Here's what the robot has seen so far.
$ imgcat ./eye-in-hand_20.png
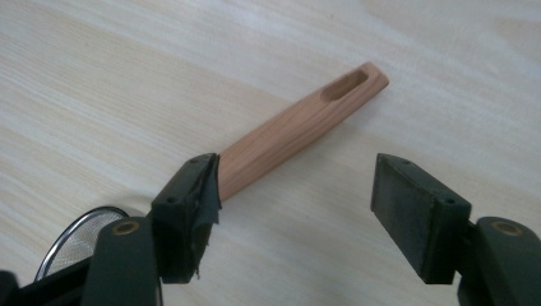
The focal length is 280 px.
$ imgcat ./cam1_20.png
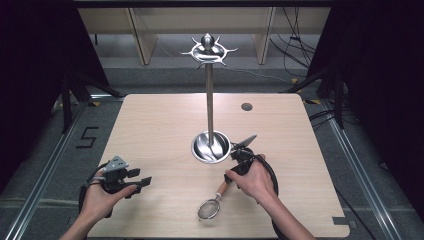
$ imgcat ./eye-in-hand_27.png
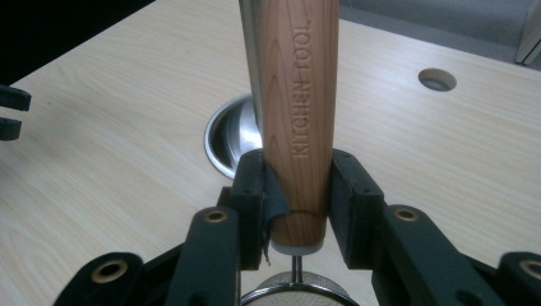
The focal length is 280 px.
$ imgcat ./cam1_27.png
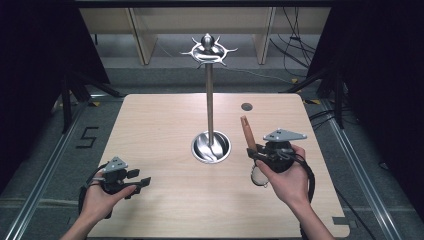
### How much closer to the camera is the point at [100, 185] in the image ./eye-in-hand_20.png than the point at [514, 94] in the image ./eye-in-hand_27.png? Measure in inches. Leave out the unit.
7.3

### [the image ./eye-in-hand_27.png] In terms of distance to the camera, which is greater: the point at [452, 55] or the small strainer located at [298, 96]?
point at [452, 55]

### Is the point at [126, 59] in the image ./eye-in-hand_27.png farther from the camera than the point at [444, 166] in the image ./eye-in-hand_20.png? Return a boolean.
true

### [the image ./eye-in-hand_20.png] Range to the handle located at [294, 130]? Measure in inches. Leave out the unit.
5.1

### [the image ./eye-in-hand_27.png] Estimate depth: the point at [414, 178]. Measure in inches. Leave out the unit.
11.6

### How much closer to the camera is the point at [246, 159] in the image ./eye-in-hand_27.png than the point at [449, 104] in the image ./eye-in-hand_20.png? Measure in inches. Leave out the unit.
1.1

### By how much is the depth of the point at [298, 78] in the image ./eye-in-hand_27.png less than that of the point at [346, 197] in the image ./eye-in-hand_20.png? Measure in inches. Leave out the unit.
2.3

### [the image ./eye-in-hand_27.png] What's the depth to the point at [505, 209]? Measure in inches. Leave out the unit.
10.6

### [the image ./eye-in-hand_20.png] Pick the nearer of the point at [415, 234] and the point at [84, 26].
point at [415, 234]

